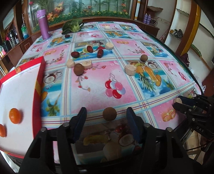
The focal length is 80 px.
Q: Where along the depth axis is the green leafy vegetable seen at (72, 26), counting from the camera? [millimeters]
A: Relative to the camera, the green leafy vegetable seen at (72, 26) sits at a depth of 328 millimeters.
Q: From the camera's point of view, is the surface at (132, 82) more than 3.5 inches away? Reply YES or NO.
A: YES
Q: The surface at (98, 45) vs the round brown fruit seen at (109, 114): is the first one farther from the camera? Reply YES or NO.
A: YES
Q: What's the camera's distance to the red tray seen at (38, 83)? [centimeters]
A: The depth of the red tray seen at (38, 83) is 13.7 centimeters.
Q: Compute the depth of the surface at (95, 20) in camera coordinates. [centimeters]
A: In camera coordinates, the surface at (95, 20) has a depth of 93.8 centimeters.
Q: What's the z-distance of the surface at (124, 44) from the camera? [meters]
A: In this image, the depth of the surface at (124, 44) is roughly 0.287 meters.
